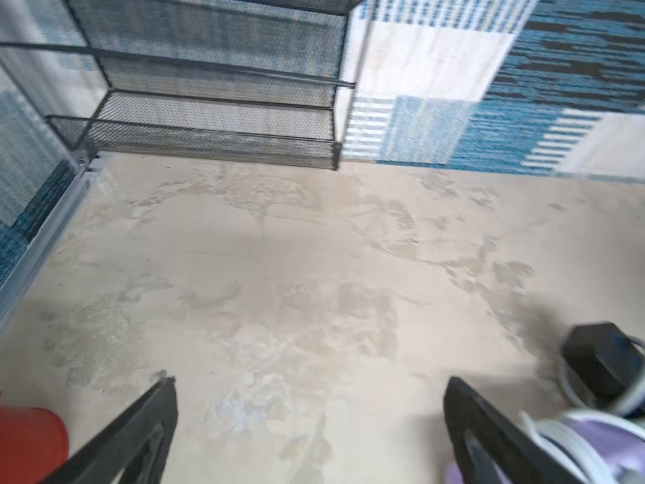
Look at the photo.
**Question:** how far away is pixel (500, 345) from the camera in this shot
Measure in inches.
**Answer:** Maybe 12.8 in.

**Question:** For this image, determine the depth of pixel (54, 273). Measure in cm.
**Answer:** 30.6 cm or so.

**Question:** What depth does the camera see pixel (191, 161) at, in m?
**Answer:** 0.422 m, roughly.

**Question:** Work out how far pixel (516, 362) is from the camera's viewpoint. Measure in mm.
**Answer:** Approximately 316 mm.

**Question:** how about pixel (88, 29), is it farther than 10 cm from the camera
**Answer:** yes

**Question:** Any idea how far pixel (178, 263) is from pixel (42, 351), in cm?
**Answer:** Around 14.5 cm.

